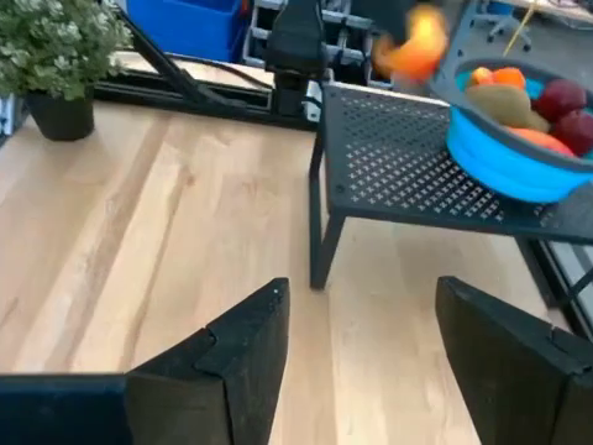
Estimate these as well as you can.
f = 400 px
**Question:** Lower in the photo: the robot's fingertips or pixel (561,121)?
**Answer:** the robot's fingertips

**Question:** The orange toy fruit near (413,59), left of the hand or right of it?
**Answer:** right

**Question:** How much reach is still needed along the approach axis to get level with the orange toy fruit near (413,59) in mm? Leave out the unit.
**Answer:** 102

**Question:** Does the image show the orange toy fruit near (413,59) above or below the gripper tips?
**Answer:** above

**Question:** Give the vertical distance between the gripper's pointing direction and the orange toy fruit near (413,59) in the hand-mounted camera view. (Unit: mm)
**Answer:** up by 62

